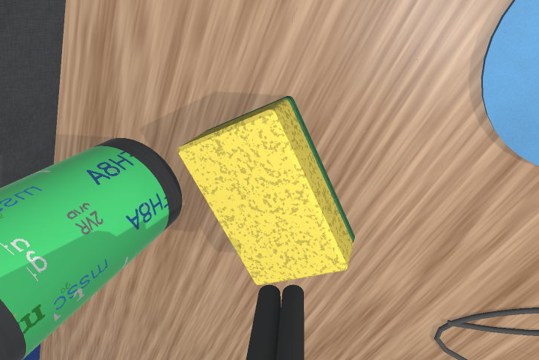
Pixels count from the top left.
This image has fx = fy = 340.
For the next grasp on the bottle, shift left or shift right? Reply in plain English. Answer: Left, as far as I can tell.
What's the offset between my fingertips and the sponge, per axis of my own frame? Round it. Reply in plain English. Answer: That's 1cm left, 4cm up and 3cm forward.
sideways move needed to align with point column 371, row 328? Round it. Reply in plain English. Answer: Should be 6cm right.
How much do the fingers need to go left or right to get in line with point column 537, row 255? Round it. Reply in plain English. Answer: About 13cm right.
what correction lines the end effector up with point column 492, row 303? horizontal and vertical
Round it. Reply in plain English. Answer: That's 12cm right and 3cm down.
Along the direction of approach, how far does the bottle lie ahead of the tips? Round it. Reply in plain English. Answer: Close to 1cm.
